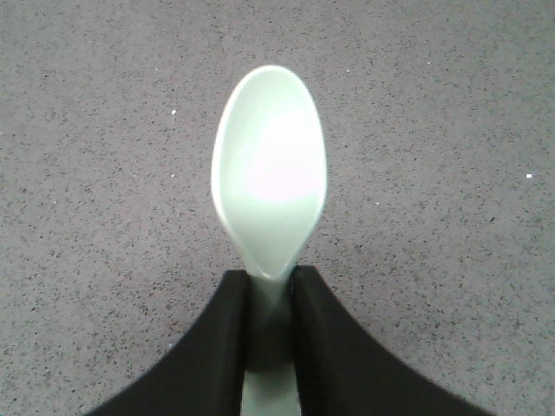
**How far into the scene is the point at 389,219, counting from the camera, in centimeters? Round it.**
It's 40cm away.

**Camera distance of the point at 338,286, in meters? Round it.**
0.38m from the camera.

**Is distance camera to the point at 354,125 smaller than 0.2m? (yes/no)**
no

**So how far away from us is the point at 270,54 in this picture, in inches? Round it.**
Close to 19in.

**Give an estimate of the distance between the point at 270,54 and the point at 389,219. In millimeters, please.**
Somewhere around 231mm.

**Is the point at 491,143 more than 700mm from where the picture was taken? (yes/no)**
no

